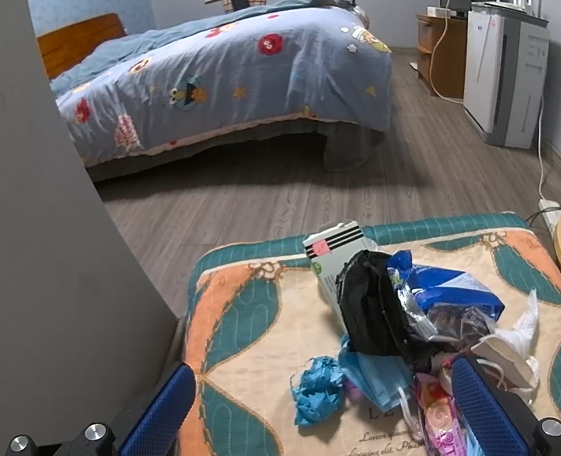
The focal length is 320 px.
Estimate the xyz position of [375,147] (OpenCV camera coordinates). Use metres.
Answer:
(0.354, -0.316, 1.163)

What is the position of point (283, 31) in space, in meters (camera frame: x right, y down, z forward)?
(-0.013, -0.612, 0.856)

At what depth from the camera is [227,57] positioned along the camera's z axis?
3.030 ft

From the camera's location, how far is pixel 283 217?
0.92 meters

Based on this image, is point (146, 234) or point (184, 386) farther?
point (146, 234)

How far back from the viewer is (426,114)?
1.40 meters

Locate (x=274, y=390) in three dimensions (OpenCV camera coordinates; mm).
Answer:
(-10, 169, 305)

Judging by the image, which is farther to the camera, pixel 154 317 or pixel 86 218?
pixel 154 317

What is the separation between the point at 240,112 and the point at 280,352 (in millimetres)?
839

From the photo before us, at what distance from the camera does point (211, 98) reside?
990 mm

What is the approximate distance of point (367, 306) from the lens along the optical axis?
0.868 ft

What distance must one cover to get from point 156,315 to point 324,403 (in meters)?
0.38

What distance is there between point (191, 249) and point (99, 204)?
49.0cm

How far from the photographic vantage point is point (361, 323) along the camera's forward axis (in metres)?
0.25

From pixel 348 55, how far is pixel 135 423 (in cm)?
95.1

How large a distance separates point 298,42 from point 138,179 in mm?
899

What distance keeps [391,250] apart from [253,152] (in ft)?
3.14

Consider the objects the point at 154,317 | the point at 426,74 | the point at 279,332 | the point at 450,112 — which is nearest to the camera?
the point at 279,332

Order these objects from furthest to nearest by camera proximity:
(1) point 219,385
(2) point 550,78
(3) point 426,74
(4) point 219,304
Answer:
(3) point 426,74
(2) point 550,78
(4) point 219,304
(1) point 219,385

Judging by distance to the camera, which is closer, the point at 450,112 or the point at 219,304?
the point at 219,304

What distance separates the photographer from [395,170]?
101.7cm

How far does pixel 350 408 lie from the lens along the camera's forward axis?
0.27 metres

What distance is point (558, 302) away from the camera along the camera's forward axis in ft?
0.93
